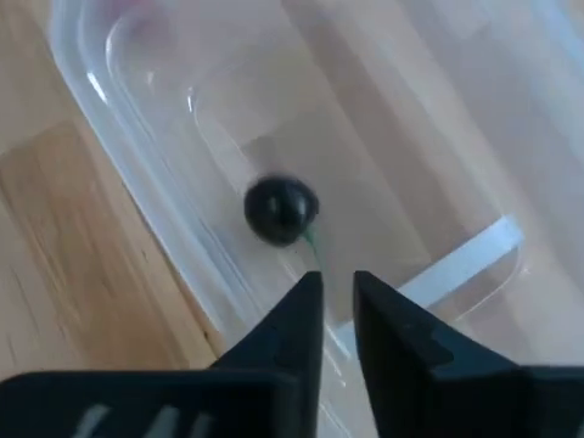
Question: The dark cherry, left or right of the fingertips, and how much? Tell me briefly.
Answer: Something like 1.8 cm left.

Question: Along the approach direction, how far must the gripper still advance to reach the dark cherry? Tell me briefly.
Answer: About 4.2 cm, forward only.

